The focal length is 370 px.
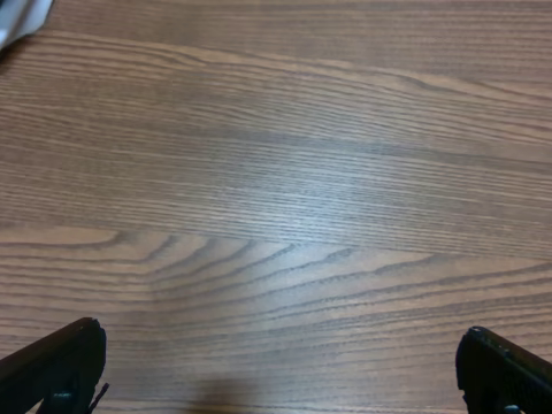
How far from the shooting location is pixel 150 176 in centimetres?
29.7

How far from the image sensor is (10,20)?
0.278m

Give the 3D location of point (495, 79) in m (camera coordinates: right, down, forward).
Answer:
(0.203, -0.118, 0.340)

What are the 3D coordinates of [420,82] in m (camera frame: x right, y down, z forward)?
(0.130, -0.112, 0.333)

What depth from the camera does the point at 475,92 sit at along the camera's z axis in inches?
13.23

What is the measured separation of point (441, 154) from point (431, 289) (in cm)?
11.6

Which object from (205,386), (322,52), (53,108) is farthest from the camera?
(322,52)

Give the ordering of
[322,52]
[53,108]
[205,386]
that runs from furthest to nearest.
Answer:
[322,52], [53,108], [205,386]

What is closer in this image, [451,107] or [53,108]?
[53,108]

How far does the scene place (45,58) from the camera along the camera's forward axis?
306 mm

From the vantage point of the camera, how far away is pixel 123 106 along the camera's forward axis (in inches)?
12.01

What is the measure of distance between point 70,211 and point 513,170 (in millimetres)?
372

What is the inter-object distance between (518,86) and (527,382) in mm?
357

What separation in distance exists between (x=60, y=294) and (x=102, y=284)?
3.1cm

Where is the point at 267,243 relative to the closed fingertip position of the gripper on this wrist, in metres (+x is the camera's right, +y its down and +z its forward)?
(-0.008, -0.005, 0.201)

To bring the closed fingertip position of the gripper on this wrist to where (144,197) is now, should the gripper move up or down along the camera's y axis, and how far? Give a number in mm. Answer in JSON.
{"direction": "up", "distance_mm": 42}

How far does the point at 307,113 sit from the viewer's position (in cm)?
31.8

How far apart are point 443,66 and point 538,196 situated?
0.474 feet

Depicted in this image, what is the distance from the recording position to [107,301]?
10.98 inches

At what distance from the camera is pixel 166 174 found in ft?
0.980

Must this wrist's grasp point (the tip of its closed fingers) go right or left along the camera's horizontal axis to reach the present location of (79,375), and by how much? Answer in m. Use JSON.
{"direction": "left", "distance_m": 0.046}

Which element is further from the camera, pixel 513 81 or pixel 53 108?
pixel 513 81

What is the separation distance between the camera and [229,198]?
30.0cm

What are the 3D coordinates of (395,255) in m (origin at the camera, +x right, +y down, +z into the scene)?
(0.098, 0.040, 0.304)

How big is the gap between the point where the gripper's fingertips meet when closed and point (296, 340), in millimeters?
203

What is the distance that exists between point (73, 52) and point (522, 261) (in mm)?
417

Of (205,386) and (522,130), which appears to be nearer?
(205,386)
